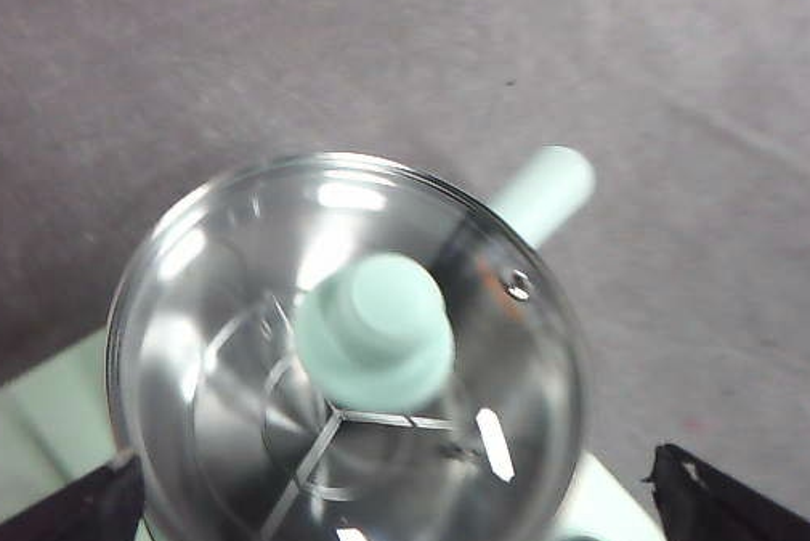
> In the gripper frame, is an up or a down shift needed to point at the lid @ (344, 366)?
down
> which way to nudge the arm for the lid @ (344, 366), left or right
left
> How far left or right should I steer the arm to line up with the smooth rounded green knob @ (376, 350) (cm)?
0.8 left
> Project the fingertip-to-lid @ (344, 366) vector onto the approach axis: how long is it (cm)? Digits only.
8.4
